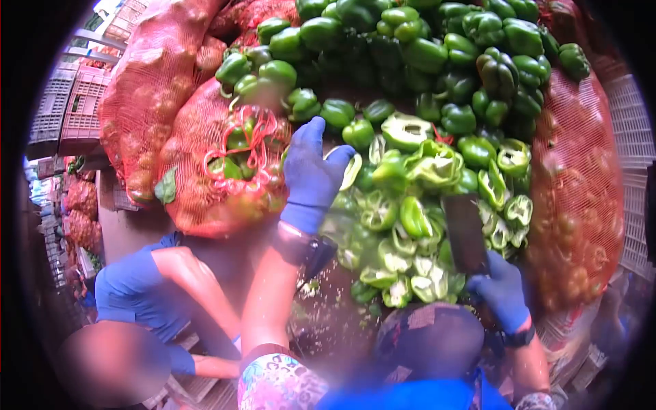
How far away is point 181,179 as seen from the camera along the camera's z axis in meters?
0.377

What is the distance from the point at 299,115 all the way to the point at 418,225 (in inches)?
13.25

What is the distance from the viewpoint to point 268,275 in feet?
0.925

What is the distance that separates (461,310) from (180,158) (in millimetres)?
629

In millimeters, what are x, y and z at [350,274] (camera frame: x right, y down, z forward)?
(26, 164, 540)

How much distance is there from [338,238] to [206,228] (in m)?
0.314

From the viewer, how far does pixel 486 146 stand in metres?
0.340

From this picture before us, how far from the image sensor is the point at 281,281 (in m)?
0.277

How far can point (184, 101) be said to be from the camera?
36.8 cm

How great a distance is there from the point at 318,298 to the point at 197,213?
1.287 feet

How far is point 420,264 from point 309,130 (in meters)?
0.374

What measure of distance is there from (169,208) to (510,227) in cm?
82.7

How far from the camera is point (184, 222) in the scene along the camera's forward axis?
15.70 inches

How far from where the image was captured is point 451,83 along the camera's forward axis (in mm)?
317

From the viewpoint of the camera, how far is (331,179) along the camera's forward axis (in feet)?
0.935

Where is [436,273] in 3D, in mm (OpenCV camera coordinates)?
(212, 134, 420)

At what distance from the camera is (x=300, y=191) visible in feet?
0.945

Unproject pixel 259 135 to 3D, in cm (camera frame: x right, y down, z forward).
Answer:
(-18.3, -17.5, 42.9)
